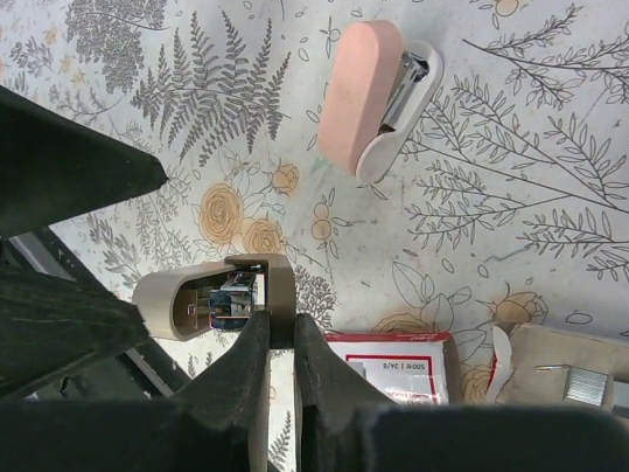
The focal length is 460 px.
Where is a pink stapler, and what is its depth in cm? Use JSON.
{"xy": [386, 78], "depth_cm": 18.1}
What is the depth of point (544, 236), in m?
0.181
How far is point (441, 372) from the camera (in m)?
0.190
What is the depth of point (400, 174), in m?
0.218
